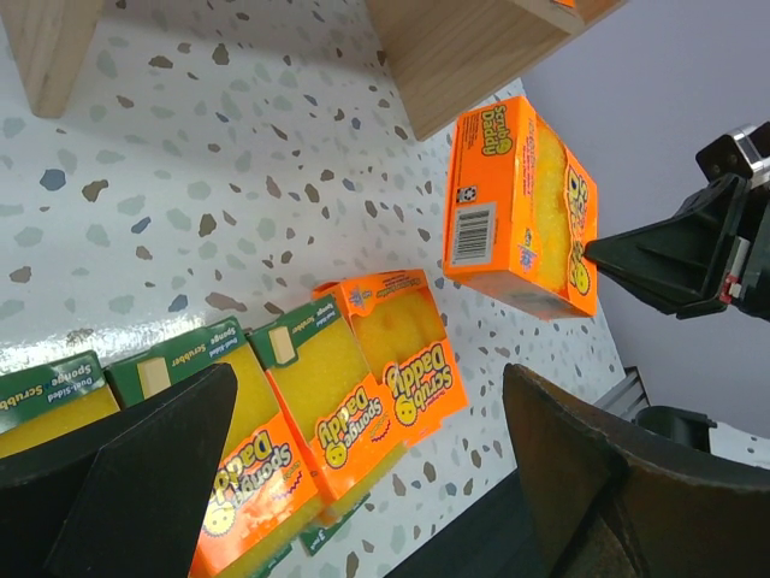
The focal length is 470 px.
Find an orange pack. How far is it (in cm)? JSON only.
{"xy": [522, 201], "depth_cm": 25.5}
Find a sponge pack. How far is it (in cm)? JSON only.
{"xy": [49, 400], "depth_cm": 19.7}
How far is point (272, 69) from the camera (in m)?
0.435
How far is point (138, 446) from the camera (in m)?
0.090
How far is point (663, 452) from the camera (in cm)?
7.8
